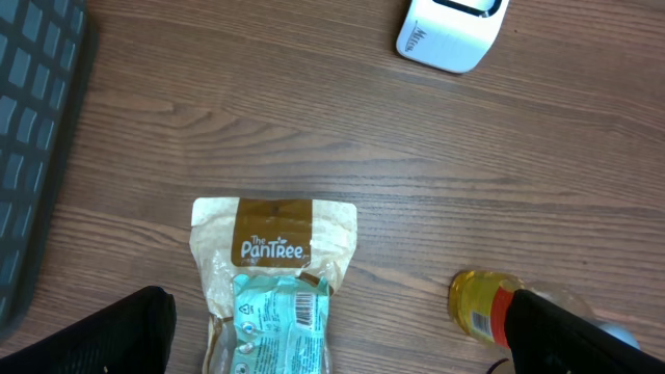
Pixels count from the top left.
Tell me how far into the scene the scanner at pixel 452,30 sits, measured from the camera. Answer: 0.323 meters
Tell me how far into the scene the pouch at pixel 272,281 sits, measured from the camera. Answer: 0.283 meters
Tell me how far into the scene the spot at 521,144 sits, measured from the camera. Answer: 0.373 meters
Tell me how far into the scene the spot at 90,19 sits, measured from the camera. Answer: 0.351 meters
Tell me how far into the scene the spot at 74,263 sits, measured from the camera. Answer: 0.314 meters
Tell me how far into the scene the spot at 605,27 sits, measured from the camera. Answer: 0.407 meters
